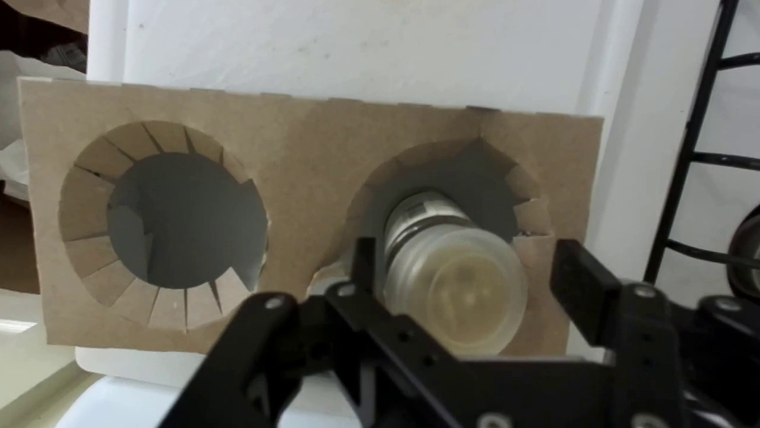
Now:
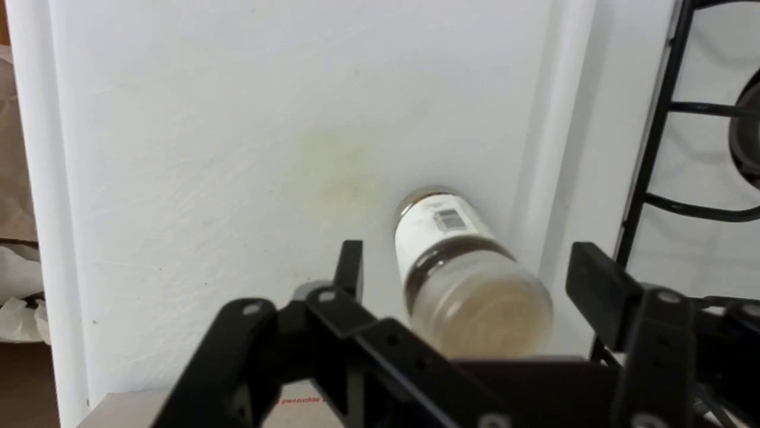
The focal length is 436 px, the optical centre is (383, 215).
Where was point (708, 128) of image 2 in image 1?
out of view
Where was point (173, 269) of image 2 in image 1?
out of view
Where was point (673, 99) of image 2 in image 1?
out of view
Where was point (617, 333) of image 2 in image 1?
on the gripper
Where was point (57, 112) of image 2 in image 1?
out of view
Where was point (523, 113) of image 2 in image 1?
out of view
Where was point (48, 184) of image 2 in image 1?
out of view
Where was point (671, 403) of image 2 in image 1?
on the gripper
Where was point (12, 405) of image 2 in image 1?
[10, 263]
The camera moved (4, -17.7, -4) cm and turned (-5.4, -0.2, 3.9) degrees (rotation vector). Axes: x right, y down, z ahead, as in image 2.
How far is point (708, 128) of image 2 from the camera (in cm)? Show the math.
Same point in image 1: out of view, so can't triangulate
Depth ≈ 28.3 cm
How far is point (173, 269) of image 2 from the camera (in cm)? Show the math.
Same point in image 1: out of view, so can't triangulate
Depth ≈ 25.1 cm
